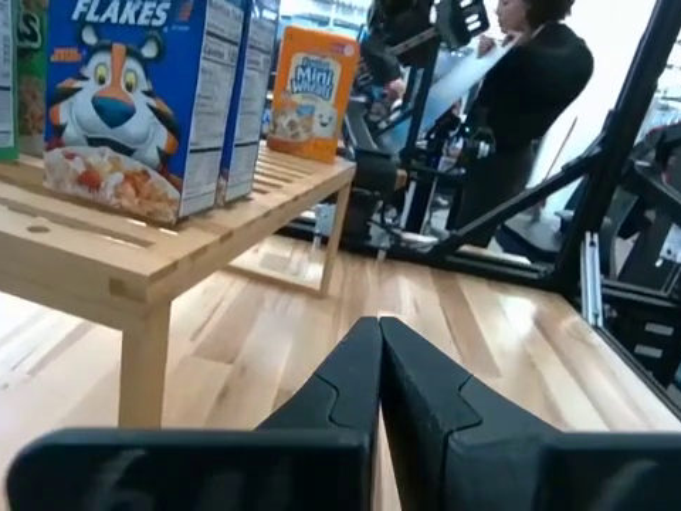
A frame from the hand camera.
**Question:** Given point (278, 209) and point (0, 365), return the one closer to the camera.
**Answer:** point (278, 209)

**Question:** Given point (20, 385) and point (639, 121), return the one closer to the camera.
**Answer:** point (20, 385)

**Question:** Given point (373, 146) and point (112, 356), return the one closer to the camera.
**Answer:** point (112, 356)

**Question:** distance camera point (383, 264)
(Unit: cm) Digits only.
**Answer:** 73.3

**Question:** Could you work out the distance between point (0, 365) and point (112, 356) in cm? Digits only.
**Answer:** 7.8

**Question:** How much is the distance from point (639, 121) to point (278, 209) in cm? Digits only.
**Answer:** 64.0

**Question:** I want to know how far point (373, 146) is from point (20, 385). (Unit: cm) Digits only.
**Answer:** 54.3

